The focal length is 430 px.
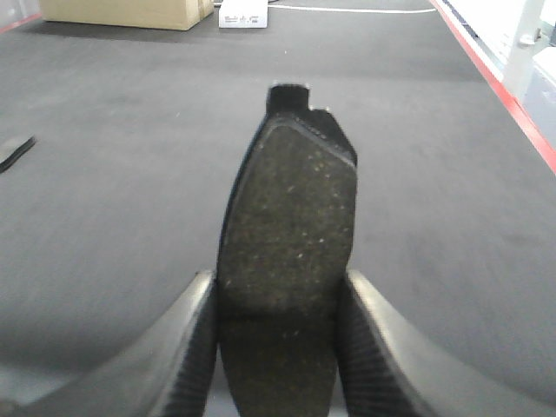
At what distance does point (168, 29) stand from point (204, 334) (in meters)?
1.267

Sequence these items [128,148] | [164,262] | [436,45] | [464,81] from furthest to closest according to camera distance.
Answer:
[436,45], [464,81], [128,148], [164,262]

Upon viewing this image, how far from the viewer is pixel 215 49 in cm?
109.6

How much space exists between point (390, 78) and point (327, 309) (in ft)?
2.946

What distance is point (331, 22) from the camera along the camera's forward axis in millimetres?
1320

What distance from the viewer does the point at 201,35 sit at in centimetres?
118.7

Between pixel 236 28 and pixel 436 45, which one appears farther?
pixel 236 28

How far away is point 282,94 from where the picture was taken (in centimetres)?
11.5

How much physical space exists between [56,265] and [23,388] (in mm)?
140

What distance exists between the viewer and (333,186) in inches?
4.31

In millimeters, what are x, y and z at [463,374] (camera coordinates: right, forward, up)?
(33, 75, -31)

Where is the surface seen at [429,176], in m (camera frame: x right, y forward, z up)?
(0.219, 0.615, 0.026)

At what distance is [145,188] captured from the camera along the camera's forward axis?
0.589 m

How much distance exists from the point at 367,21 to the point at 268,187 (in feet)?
4.475

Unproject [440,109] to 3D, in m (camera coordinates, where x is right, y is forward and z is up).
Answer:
(0.307, 0.804, 0.159)

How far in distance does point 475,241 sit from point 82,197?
49.9 cm

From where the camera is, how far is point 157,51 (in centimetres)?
107.3

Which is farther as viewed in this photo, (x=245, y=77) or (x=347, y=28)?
(x=347, y=28)

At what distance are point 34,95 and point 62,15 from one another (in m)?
0.548

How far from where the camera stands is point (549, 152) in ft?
2.214

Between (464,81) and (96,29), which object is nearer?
(464,81)

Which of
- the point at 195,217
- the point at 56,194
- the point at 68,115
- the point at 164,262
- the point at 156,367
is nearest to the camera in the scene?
the point at 156,367

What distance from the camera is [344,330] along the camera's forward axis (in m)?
0.114
